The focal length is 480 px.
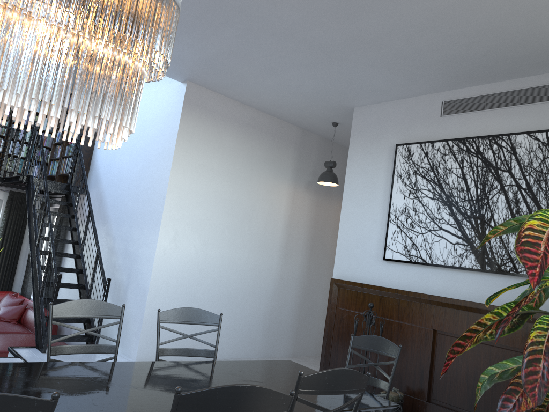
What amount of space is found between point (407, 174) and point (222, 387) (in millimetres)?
4085

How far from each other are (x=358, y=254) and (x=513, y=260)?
168cm

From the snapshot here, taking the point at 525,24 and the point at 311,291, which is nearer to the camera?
the point at 525,24

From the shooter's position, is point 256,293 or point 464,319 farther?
point 256,293

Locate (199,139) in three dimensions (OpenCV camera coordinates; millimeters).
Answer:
(-932, -590, 5877)

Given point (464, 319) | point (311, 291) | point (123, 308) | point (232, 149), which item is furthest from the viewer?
point (311, 291)

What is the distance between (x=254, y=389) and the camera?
1.40 metres

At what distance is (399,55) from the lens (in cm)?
432

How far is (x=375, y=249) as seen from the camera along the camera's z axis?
5188mm

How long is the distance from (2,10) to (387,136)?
422cm

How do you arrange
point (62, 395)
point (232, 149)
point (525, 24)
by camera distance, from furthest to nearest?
1. point (232, 149)
2. point (525, 24)
3. point (62, 395)

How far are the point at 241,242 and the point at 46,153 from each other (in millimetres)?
4721

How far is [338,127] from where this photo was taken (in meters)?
6.77

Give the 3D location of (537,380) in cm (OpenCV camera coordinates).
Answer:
(128, 94, 231)

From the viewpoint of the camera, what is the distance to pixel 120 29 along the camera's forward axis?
6.01 feet

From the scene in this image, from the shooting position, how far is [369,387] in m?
4.84

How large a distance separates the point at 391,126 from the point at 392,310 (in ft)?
6.63

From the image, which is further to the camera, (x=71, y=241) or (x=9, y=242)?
(x=9, y=242)

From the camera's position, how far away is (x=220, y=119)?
6.10 meters

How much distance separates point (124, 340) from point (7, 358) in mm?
1265

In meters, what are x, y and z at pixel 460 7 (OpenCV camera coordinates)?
(1.35, -1.30, 3.45)

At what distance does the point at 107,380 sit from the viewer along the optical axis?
209 cm

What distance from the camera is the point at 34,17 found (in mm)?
1678
